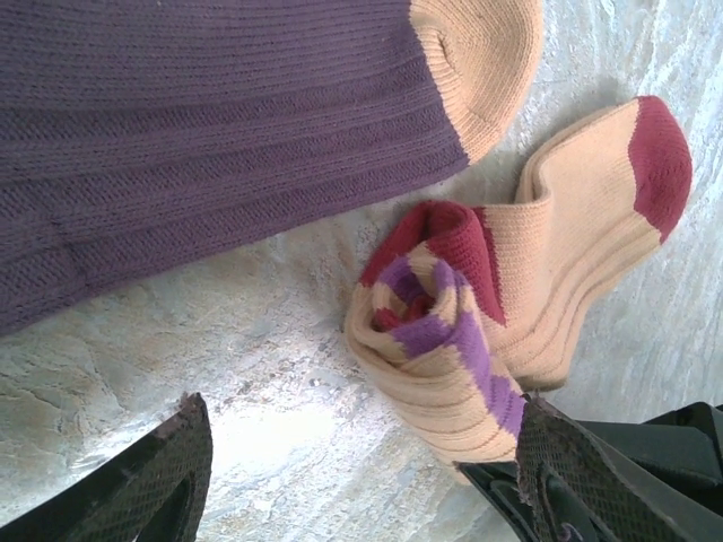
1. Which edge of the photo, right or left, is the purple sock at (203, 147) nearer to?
Left.
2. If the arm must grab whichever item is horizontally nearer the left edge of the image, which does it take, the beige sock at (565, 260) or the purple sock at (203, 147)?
The purple sock.
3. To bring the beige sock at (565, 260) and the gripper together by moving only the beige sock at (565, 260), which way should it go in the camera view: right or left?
Left.
